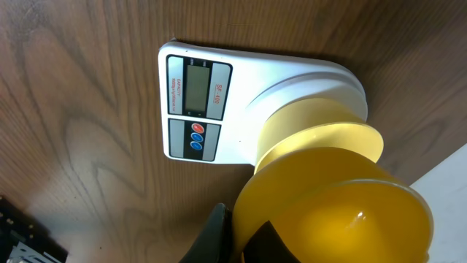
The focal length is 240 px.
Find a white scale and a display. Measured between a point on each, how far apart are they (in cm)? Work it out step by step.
White scale: pixel (228, 87), depth ≈ 21.5 cm
Display: pixel (197, 72), depth ≈ 20.4 cm
Gap across the image ≈ 2.8 cm
Depth gap = 21.5 - 20.4 = 1.1 cm
Distance = √(gap across the image² + depth gap²) = √(2.8² + 1.1²) = 3.0 cm
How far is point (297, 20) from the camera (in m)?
0.198
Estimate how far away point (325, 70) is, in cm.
21.6
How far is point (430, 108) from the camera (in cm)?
30.4
